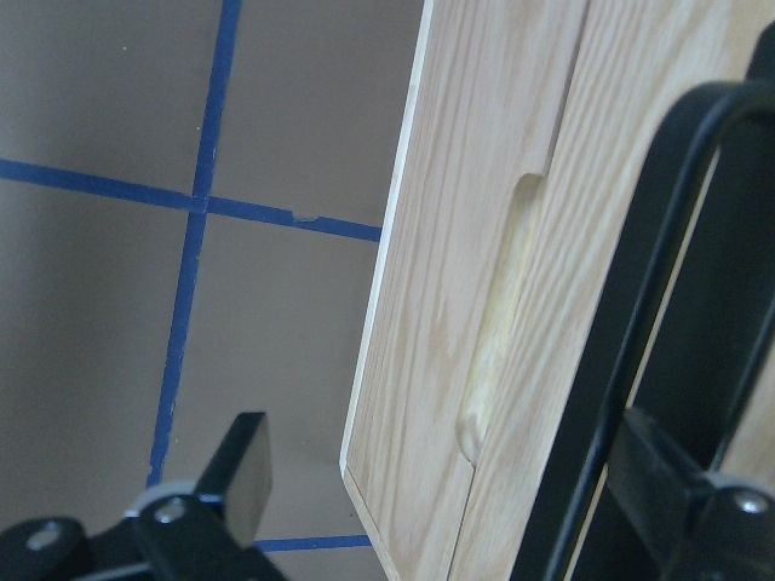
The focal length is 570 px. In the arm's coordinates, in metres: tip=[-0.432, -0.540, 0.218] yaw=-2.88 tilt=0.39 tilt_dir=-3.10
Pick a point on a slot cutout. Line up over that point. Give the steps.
Slot cutout: at (497, 315)
Going straight down, the gripper lands at: (295, 259)
Offset right in the picture ≈ 0.057 m
Offset up in the picture ≈ 0.003 m
Picture right, in the arm's axes = (cos(yaw), sin(yaw)) = (cos(-2.88), sin(-2.88)) = (-0.966, -0.259)
Picture up, in the arm's axes = (-sin(yaw), cos(yaw)) = (0.259, -0.966)
Move = offset right × picture right + offset up × picture up = 0.057 × (-0.966, -0.259) + 0.003 × (0.259, -0.966) = (-0.054, -0.018) m
Target = tip + move = (-0.432, -0.540) + (-0.054, -0.018) = (-0.486, -0.558) m
Distance to move = √((-0.054)² + (-0.018)²) = 0.057 m
Lined up to begin with (within 0.02 m)? 0.057 ≥ 0.02, so no
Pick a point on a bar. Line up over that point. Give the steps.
Bar: at (606, 363)
Going straight down, the gripper lands at: (295, 259)
Offset right in the picture ≈ 0.025 m
Offset up in the picture ≈ 0.029 m (measured in the arm's xy plane; from this camera angle, the point appears below the landing spot)
Picture right, in the arm's axes = (cos(yaw), sin(yaw)) = (cos(-2.88), sin(-2.88)) = (-0.966, -0.259)
Picture up, in the arm's axes = (-sin(yaw), cos(yaw)) = (0.259, -0.966)
Move = offset right × picture right + offset up × picture up = 0.025 × (-0.966, -0.259) + 0.029 × (0.259, -0.966) = (-0.017, -0.034) m
Target = tip + move = (-0.432, -0.540) + (-0.017, -0.034) = (-0.449, -0.574) m
Distance to move = √((-0.017)² + (-0.034)²) = 0.038 m
Lined up to begin with (within 0.02 m)? 0.038 ≥ 0.02, so no
